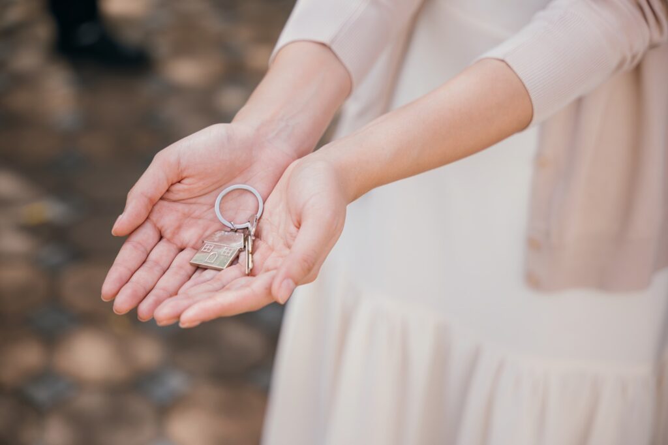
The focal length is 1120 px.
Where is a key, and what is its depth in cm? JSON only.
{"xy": [250, 243], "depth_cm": 70.0}
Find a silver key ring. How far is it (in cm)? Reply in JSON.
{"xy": [227, 191], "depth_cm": 73.1}
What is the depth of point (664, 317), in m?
0.803
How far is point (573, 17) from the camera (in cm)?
70.0
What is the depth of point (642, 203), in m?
0.746
